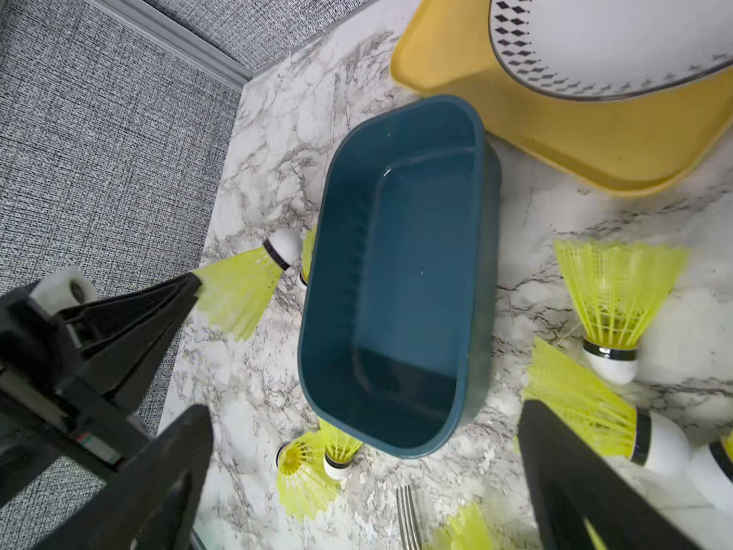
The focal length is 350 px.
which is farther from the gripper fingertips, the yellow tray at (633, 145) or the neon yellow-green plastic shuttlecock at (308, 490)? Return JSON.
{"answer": "neon yellow-green plastic shuttlecock"}
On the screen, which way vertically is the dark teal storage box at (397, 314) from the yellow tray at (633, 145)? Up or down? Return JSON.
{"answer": "down"}
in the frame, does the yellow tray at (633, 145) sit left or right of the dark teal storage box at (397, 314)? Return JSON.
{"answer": "right"}
